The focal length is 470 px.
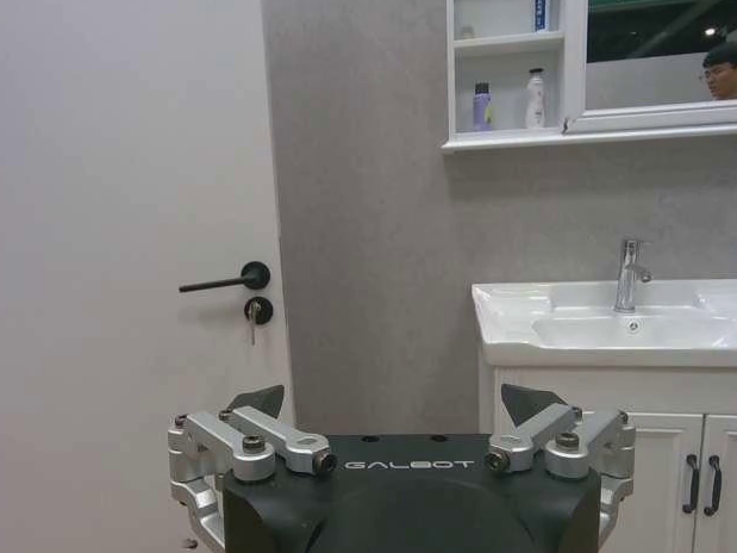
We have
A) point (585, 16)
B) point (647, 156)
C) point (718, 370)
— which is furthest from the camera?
point (647, 156)

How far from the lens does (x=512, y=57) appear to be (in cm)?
123.8

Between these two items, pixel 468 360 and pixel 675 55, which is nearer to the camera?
pixel 675 55

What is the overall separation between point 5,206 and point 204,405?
506 mm

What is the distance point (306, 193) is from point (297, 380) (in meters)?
0.585

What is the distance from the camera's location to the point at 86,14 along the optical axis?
79.9 centimetres

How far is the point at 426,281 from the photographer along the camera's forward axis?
53.86 inches

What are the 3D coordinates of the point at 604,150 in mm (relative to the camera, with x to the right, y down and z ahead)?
(623, -332, 1239)

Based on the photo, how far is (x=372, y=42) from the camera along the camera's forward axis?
4.227 ft

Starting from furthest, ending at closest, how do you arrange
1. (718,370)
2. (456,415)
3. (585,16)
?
(456,415) → (585,16) → (718,370)

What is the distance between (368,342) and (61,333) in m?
0.804

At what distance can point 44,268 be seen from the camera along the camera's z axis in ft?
2.809

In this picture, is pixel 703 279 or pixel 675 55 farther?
pixel 703 279

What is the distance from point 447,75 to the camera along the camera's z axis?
46.38 inches

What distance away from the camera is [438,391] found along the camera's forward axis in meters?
1.416

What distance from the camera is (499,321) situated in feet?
3.869

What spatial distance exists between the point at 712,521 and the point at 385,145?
1.134 m

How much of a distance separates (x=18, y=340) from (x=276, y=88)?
0.746m

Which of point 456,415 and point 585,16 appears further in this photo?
point 456,415

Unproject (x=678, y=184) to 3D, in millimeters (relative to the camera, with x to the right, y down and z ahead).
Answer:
(812, -242, 1224)

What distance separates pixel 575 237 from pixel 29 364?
1.307m

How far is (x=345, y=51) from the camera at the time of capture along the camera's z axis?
130.4cm

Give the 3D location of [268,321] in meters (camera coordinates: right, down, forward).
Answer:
(-0.183, 0.082, 0.860)
